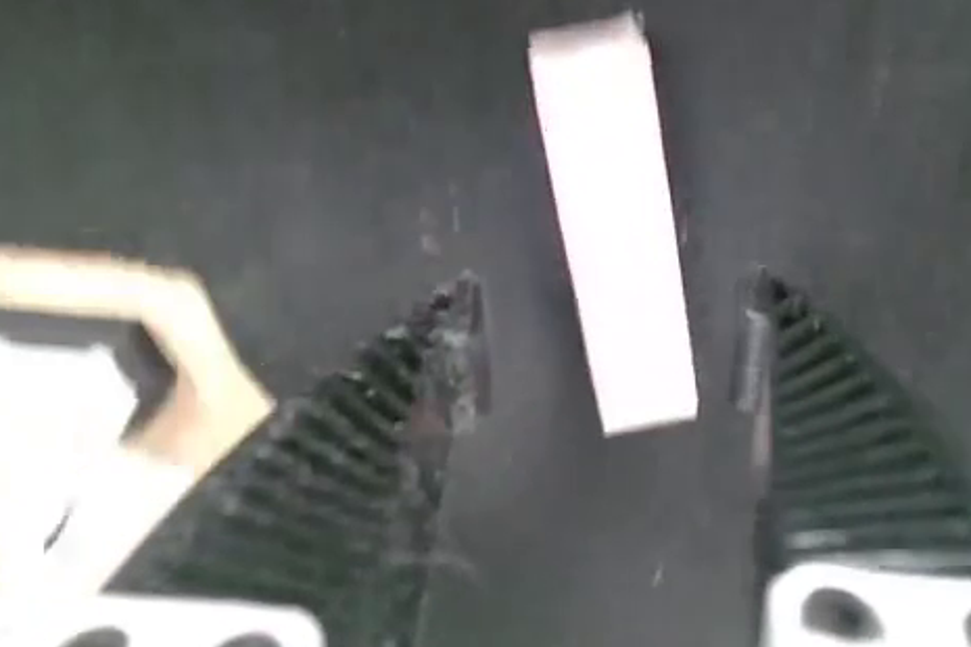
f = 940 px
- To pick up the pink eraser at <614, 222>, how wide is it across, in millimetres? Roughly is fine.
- The breadth of the pink eraser at <614, 222> is about 18 mm.
